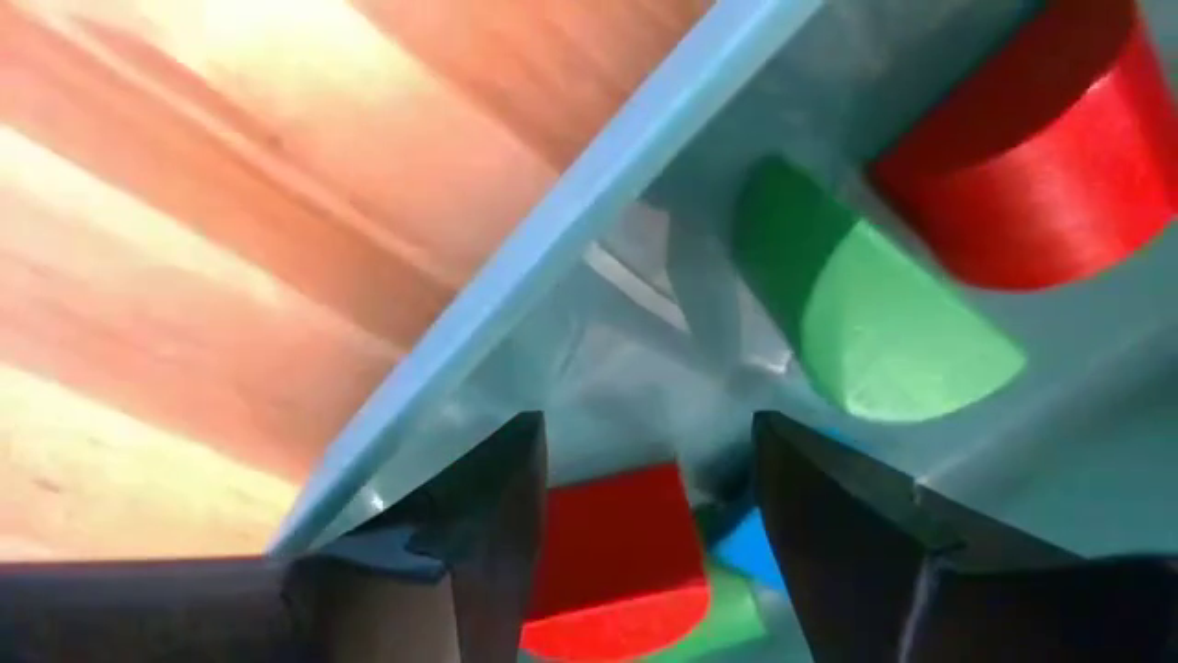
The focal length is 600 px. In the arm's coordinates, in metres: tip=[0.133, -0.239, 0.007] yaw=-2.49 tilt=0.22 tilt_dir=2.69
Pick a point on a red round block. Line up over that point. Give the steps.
Red round block: pixel (1031, 166)
Where the gripper would land: (643, 379)
Error right in the image ≈ 0.050 m
Error up in the image ≈ 0.050 m
Image right, in the arm's axes = (cos(yaw), sin(yaw)) = (cos(-2.49), sin(-2.49)) = (-0.795, -0.606)
Image up, in the arm's axes = (-sin(yaw), cos(yaw)) = (0.606, -0.795)
Move = error right × image right + error up × image up = 0.050 × (-0.795, -0.606) + 0.050 × (0.606, -0.795) = (-0.009, -0.070) m
New position = tip + move = (0.133, -0.239) + (-0.009, -0.070) = (0.124, -0.309) m
Length of the move = √((-0.009)² + (-0.070)²) = 0.071 m
Lined up to begin with (within 0.02 m)? 0.071 ≥ 0.02, so no
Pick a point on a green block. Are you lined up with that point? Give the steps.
Green block: pixel (866, 323)
Where the gripper would land: (643, 379)
Error right in the image ≈ 0.026 m
Error up in the image ≈ 0.031 m
Image right, in the arm's axes = (cos(yaw), sin(yaw)) = (cos(-2.49), sin(-2.49)) = (-0.795, -0.606)
Image up, in the arm's axes = (-sin(yaw), cos(yaw)) = (0.606, -0.795)
Move = error right × image right + error up × image up = 0.026 × (-0.795, -0.606) + 0.031 × (0.606, -0.795) = (-0.002, -0.040) m
New position = tip + move = (0.133, -0.239) + (-0.002, -0.040) = (0.131, -0.279) m
Length of the move = √((-0.002)² + (-0.040)²) = 0.040 m
Lined up (within 0.02 m)? 0.040 ≥ 0.02, so no
